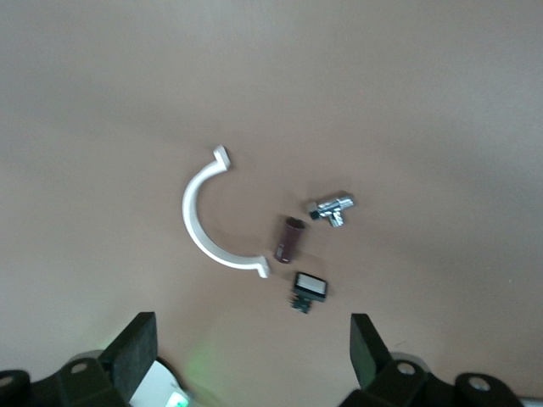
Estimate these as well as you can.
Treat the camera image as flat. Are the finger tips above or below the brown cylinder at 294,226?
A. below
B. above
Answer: A
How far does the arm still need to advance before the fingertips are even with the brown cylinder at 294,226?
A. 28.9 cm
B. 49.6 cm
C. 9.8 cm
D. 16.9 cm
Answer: A
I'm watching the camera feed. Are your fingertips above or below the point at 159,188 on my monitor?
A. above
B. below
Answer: B
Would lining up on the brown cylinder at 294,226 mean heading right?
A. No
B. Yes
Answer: B
